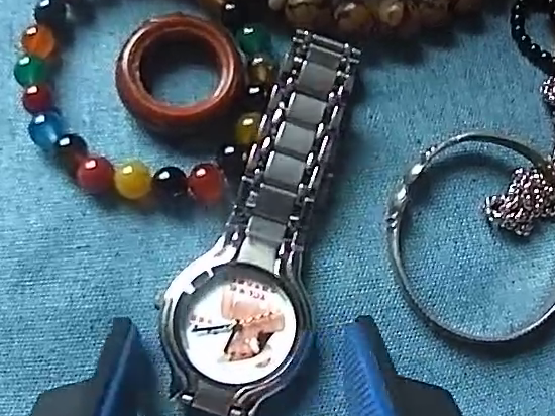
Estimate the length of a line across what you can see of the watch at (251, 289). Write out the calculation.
Actual size ≈ 7.7 cm
Edges: (191, 407), (351, 95)
Size in the image = √((351 − 191)² + (407 − 95)²) = 351 px
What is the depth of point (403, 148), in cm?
14.4
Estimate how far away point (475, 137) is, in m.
0.140
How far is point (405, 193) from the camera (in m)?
0.135
